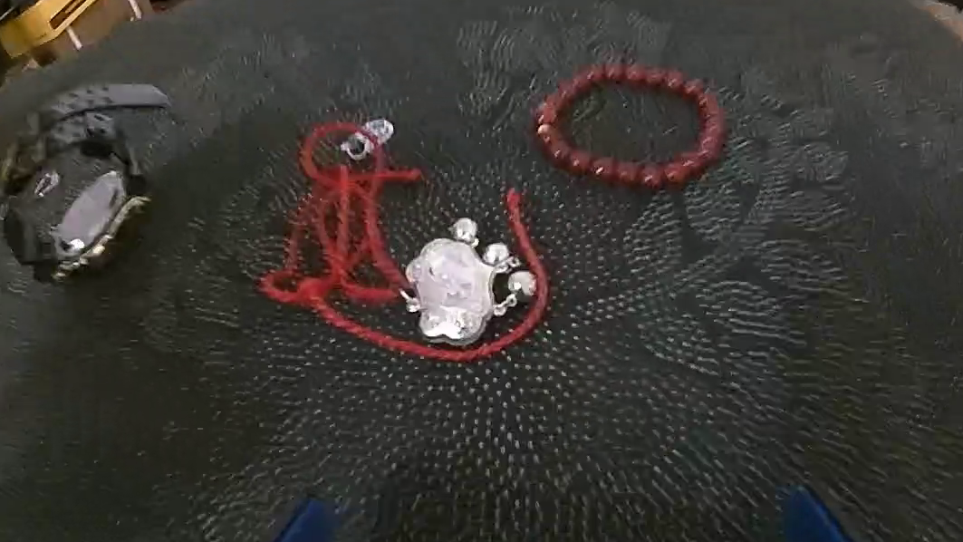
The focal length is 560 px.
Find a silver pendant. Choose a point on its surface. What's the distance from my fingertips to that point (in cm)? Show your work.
Where the fingertips would meet: at (565, 493), depth ≈ 12.9 cm
Silver pendant: at (455, 304), depth ≈ 14.4 cm
Ahead = object depth − fingertip depth = 14.4 − 12.9 = 1.5 cm
Right of the fingertips ≈ -2.9 cm
Down from the fingertips ≈ -4.6 cm
Total distance = √(ahead² + right² + down²) = √(1.5² + (-2.9)² + (-4.6)²) = 5.6 cm
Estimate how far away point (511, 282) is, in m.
0.149
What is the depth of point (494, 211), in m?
0.165
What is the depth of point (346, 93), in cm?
19.9
